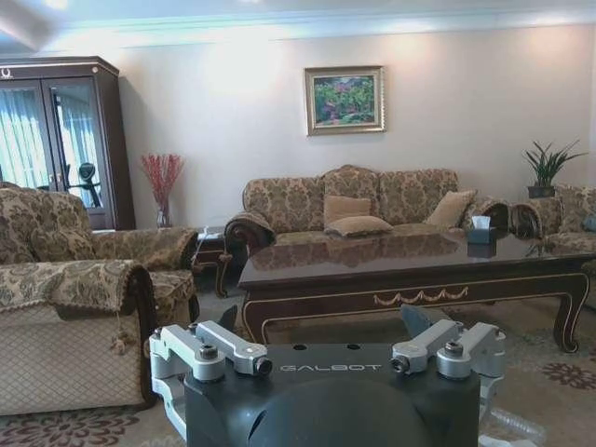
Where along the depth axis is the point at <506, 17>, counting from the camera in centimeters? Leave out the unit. 367
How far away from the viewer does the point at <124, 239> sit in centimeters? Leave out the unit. 227
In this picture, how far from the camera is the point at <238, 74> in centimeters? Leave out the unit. 360
